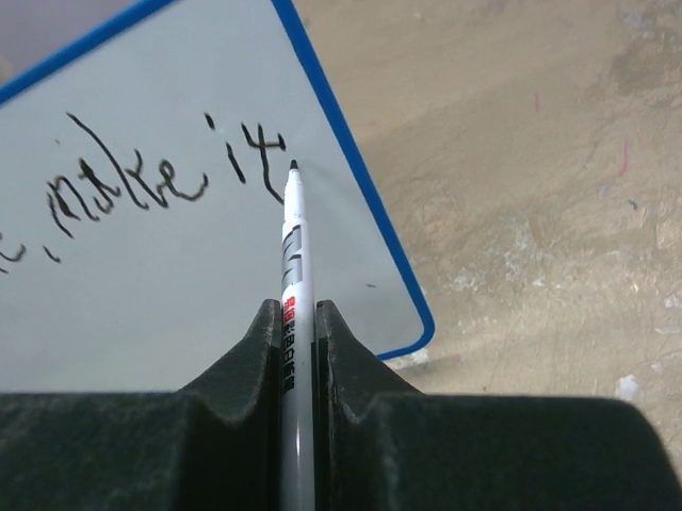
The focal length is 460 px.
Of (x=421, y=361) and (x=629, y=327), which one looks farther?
(x=421, y=361)

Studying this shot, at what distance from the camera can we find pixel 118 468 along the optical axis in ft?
0.11

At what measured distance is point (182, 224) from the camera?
0.663ft

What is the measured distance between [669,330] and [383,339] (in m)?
0.14

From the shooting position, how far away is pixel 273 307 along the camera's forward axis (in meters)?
0.14

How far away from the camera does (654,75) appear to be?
0.31m

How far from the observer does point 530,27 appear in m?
0.37

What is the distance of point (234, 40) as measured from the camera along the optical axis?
0.15 metres

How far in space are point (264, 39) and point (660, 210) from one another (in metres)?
0.24

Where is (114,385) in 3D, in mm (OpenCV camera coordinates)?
(-144, 83, 282)

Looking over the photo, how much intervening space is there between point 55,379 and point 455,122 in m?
0.33

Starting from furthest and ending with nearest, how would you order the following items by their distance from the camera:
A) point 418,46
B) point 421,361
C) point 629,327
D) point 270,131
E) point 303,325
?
1. point 418,46
2. point 421,361
3. point 629,327
4. point 270,131
5. point 303,325

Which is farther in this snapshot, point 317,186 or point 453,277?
point 453,277

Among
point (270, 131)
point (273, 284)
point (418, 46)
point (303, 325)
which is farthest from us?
point (418, 46)

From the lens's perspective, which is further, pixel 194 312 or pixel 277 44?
pixel 194 312

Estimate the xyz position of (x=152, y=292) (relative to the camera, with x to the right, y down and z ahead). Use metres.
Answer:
(-0.097, 0.019, 0.230)

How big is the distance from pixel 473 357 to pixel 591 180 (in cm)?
13.1

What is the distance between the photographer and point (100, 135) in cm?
17.6

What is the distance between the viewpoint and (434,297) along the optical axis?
29.6 cm

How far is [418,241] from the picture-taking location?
1.046ft

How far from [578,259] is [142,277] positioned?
9.42 inches

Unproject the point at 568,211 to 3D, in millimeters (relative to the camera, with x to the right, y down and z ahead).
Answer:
(136, -26, 288)
